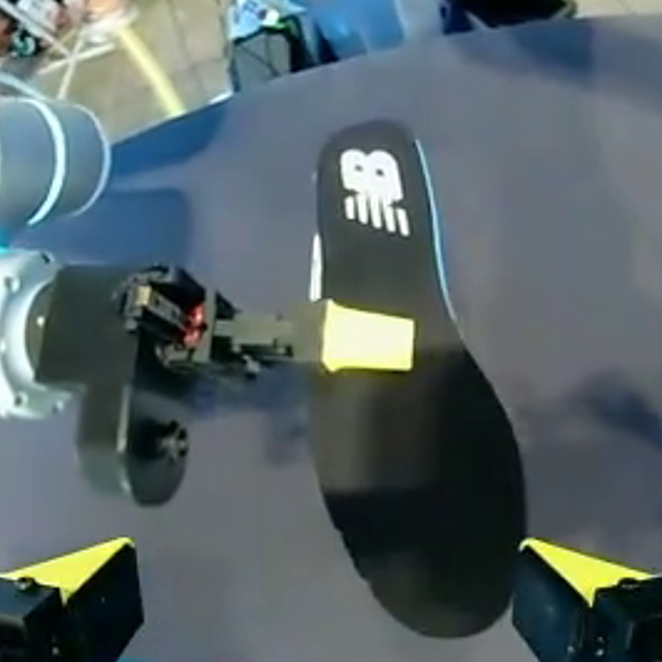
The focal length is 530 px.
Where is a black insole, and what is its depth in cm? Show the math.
Pixel: (414, 449)
Endpoints: (312, 414), (473, 360)
Span in pixels = sqrt((473 - 312)^2 + (414 - 360)^2) = 170 px
True span: about 7.4 cm
Depth = focal length * true span / span in pixels = 530 * 7.4 / 170 = 23.1 cm
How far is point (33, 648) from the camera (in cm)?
6.1
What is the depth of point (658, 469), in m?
0.38
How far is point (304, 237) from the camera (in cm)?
50.4
